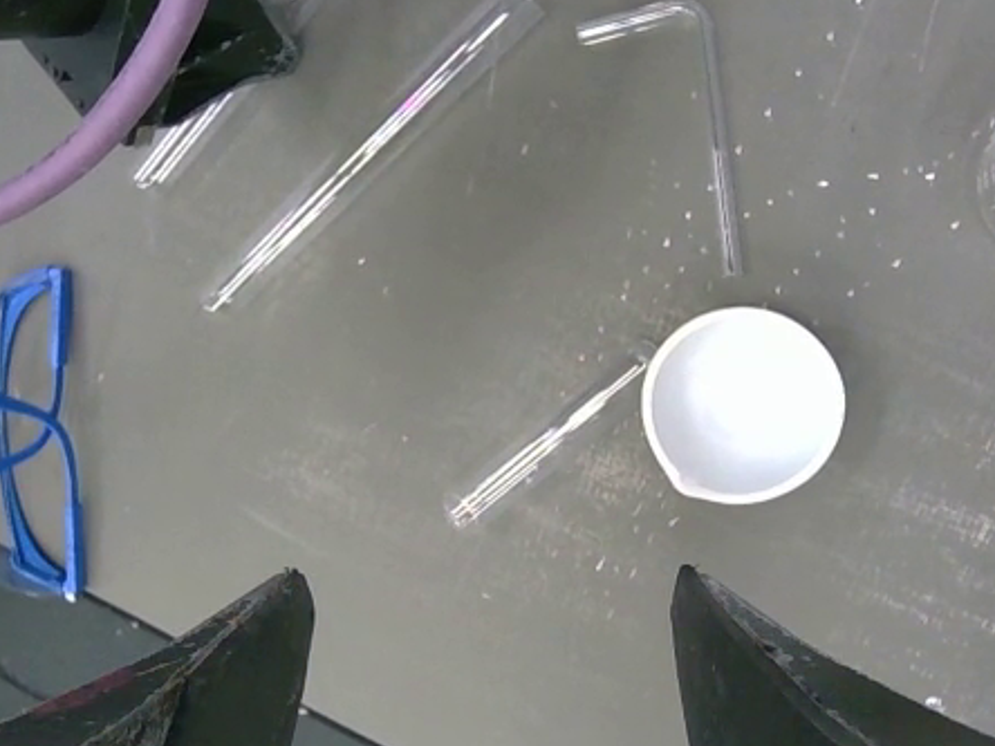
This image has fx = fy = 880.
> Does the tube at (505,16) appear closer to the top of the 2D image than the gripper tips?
Yep.
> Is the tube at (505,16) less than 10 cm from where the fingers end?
Nope.
